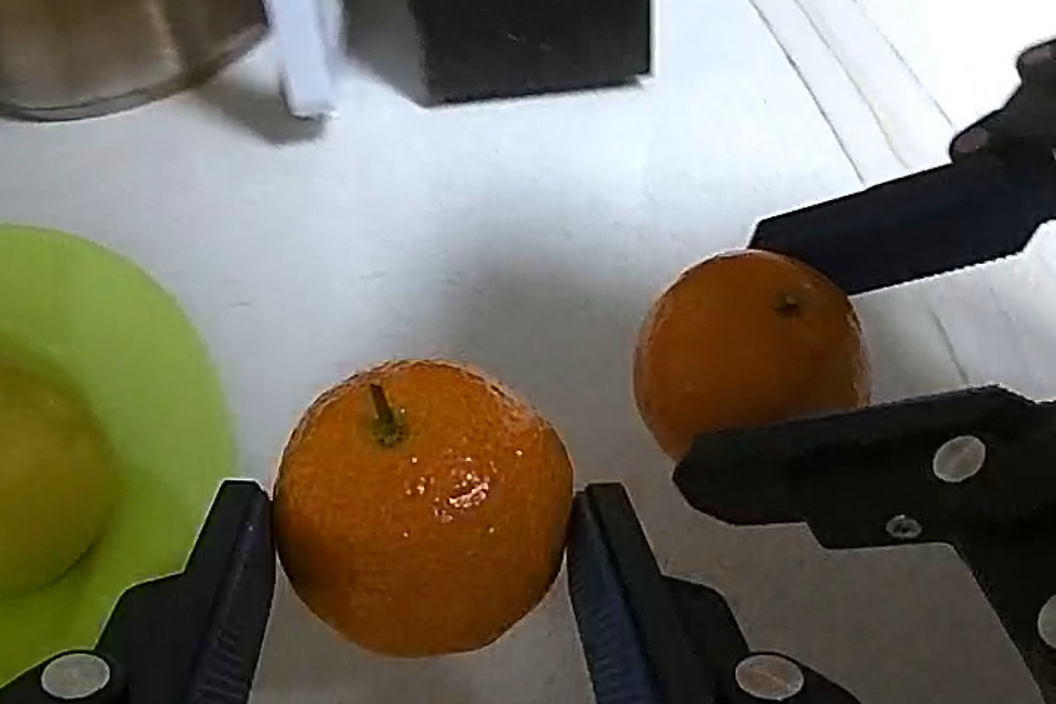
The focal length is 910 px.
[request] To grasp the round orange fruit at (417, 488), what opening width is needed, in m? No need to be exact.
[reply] approx. 0.04 meters
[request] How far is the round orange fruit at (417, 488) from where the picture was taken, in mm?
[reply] approx. 106 millimeters
